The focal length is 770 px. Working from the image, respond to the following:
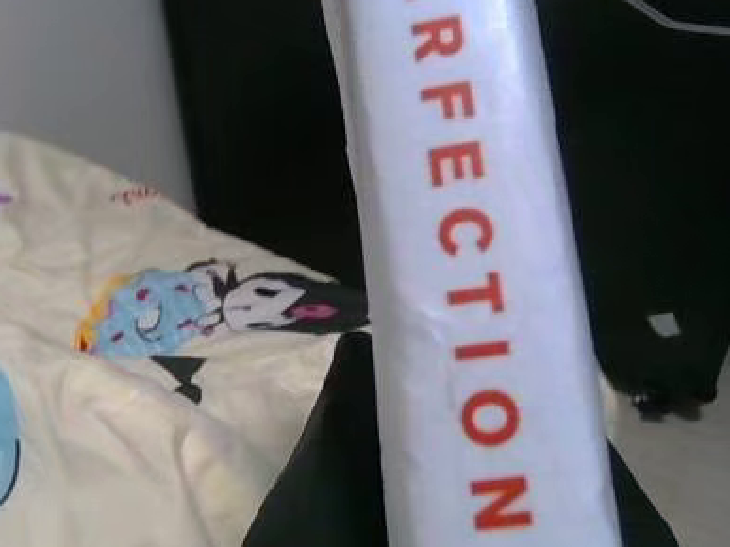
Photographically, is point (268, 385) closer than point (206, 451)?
No

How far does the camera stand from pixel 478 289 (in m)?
0.060

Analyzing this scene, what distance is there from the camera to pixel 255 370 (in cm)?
56.8

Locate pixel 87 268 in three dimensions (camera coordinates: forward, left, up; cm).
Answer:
(72.1, 25.7, 0.4)

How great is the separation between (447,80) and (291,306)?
0.631m

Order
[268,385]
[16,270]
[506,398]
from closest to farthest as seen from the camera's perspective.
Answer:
[506,398], [268,385], [16,270]

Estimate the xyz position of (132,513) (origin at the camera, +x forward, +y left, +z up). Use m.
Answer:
(0.380, 0.113, -0.118)

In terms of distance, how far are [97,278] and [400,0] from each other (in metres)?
0.691

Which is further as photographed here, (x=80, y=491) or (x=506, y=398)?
(x=80, y=491)

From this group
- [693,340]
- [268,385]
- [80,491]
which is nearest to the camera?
[80,491]

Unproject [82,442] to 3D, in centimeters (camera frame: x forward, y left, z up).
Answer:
(40.2, 14.7, -8.8)

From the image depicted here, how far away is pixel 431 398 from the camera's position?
60mm

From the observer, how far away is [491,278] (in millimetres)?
60

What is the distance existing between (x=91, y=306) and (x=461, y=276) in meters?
0.664

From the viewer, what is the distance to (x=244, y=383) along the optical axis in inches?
20.68

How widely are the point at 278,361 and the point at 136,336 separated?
0.139 metres

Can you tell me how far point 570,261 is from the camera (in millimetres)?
61

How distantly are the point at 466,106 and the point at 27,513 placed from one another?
1.271 ft

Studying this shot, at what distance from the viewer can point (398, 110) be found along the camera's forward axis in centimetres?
6.4

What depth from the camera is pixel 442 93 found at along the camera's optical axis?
6.3 cm

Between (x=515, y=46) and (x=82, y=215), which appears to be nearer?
(x=515, y=46)

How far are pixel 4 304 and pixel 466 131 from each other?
0.694 metres

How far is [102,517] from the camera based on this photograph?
378mm
